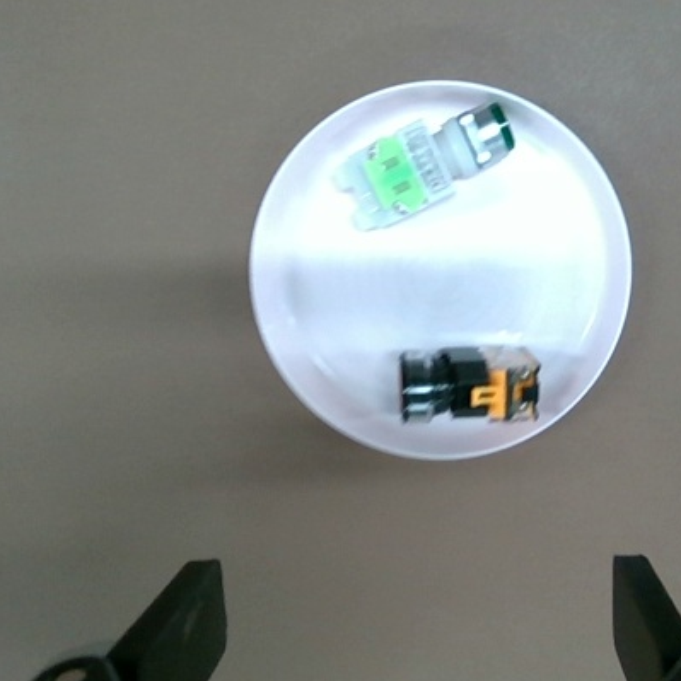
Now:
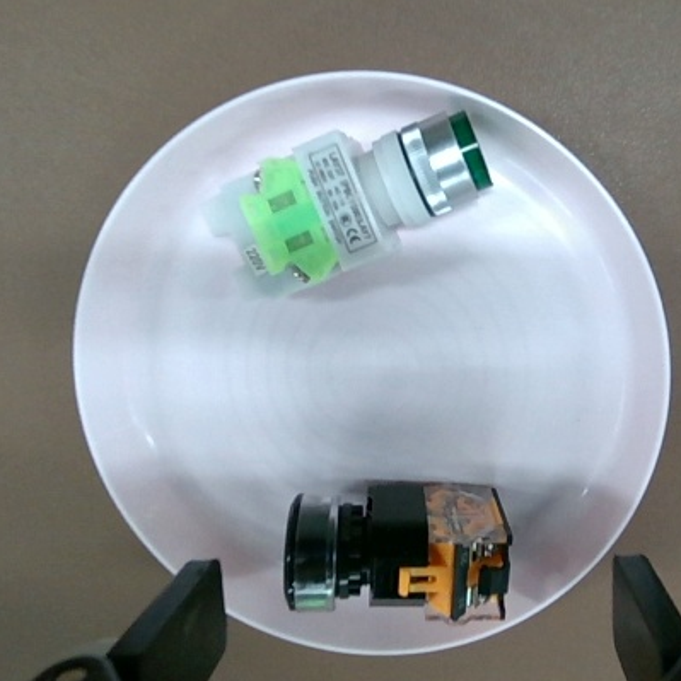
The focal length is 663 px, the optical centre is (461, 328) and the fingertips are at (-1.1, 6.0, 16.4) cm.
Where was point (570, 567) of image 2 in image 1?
[574, 389]
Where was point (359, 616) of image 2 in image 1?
[445, 427]
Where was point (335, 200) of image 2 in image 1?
[423, 161]
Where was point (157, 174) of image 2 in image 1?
[301, 153]
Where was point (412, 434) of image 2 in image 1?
[467, 315]
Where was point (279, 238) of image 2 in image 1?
[388, 186]
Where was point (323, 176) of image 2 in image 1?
[415, 146]
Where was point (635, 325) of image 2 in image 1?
[608, 234]
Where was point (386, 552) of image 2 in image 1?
[464, 378]
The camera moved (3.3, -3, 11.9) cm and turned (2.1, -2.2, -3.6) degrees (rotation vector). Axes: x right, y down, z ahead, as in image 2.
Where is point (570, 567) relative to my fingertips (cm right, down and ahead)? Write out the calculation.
In image 1: (574, 389)
Lens distortion: small
With the camera's turn undone = (574, 389) rotated by (-2.1, 2.2, 3.6) degrees = (596, 422)
Shift in y = 422 - 567 = -145 px
Pixels from centre = 422 - 328 = 94 px
Depth = (focal length * move down - pixels from centre * move ahead) / shift = (663 * (-3) - 94 * 11.9) / (-145) = (-1989 - 1118.6) / (-145) = -3107.6 / (-145) = 21.4 cm
Right of the camera = (x - centre x) * depth / focal length = (570 - 461) * 21.4 / 663 = 3.5 cm
Down from the camera = (y - centre y) * depth / focal length = (567 - 328) * 21.4 / 663 = 7.7 cm
Offset = (right, down, depth) - fingertips = (3.5, 7.7, 21.4) - (-1.1, 6.0, 16.4) = (4.6, 1.7, 5.0) cm
Would closing now pinch that exact spot? no
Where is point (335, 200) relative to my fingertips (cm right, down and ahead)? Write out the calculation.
In image 1: (423, 161)
Lens distortion: small
With the camera's turn undone = (423, 161) rotated by (-2.1, 2.2, 3.6) degrees = (458, 186)
Shift in x = 458 - 335 = 123 px
Pixels from centre = 458 - 461 = -3 px
Depth = (focal length * move right - pixels from centre * move ahead) / shift = (663 * 3.3 - (-3) * 11.9) / 123 = (2187.9 - (-35.7)) / 123 = 2223.6 / 123 = 18.1 cm
Right of the camera = (x - centre x) * depth / focal length = (335 - 461) * 18.1 / 663 = -3.4 cm
Down from the camera = (y - centre y) * depth / focal length = (200 - 328) * 18.1 / 663 = -3.5 cm
Offset = (right, down, depth) - fingertips = (-3.4, -3.5, 18.1) - (-1.1, 6.0, 16.4) = (-2.3, -9.5, 1.7) cm
Would closing now pinch that exact spot? no
